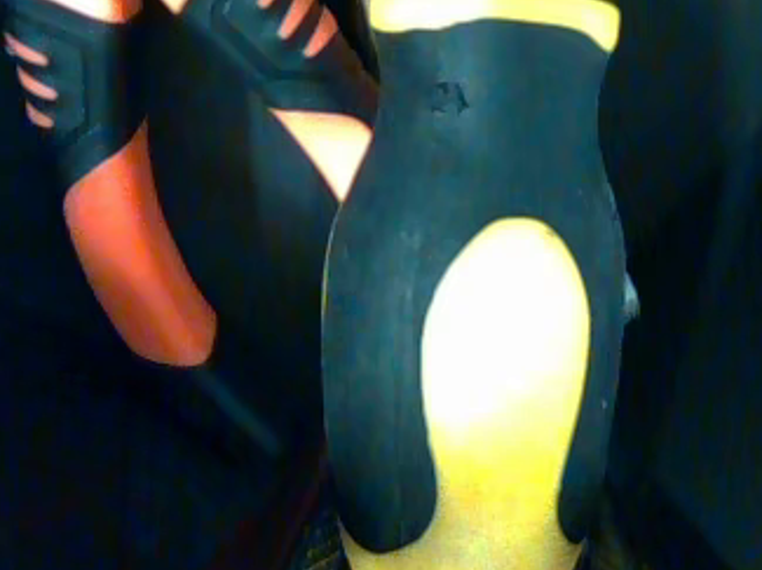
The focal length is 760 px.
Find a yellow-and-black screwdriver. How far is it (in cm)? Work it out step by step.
Position in the image: (477, 249)
Endpoints: (350, 192), (610, 192)
Span in pixels = 610 - 350 = 260 px
Physical span ≈ 2.6 cm
Depth = focal length * physical span / span in pixels = 760 * 2.6 / 260 = 7.6 cm
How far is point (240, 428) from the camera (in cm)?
13.2
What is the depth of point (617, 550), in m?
0.064
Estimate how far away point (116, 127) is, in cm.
10.5
